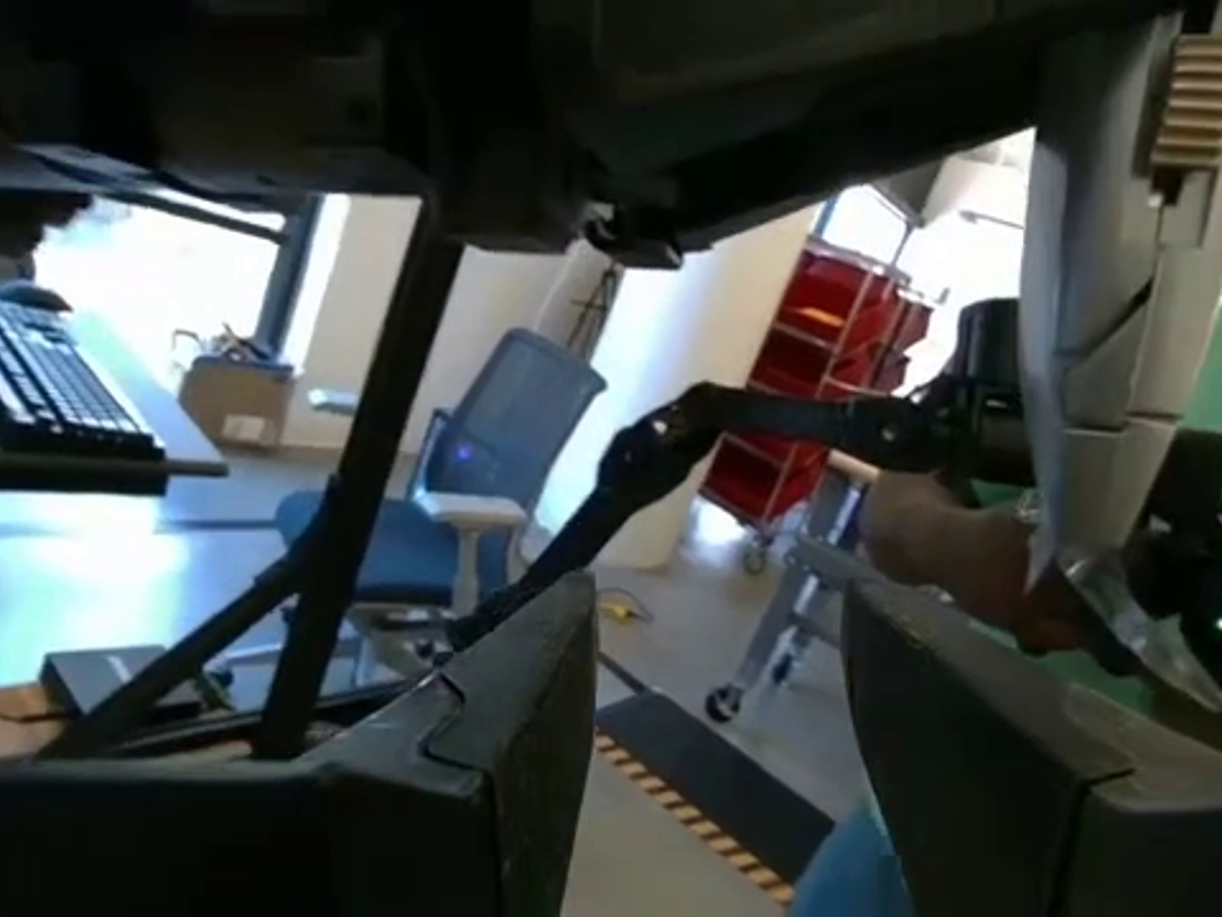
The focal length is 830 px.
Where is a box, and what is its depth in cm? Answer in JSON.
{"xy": [235, 385], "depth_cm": 322.7}
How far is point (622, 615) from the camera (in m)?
3.212
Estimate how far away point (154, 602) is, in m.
2.155
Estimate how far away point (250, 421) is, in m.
3.308
